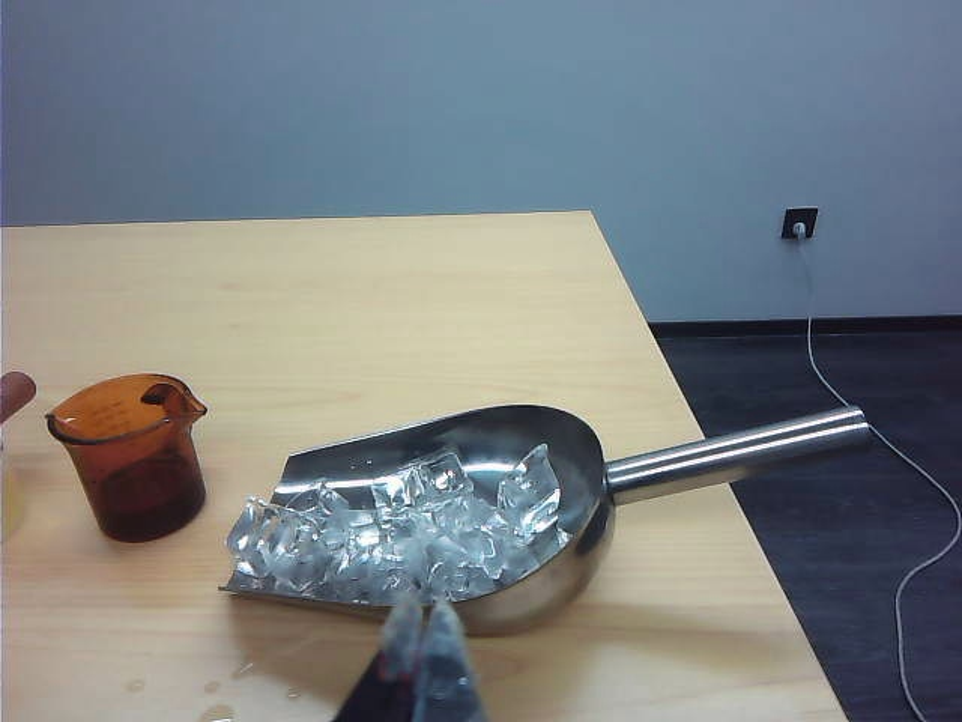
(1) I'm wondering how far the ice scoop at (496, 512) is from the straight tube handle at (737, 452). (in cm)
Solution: 10.5 centimetres
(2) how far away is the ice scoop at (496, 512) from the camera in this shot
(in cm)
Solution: 30.2 centimetres
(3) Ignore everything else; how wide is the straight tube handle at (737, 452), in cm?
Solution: 1.7 centimetres
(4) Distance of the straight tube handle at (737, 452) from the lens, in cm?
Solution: 27.2 centimetres
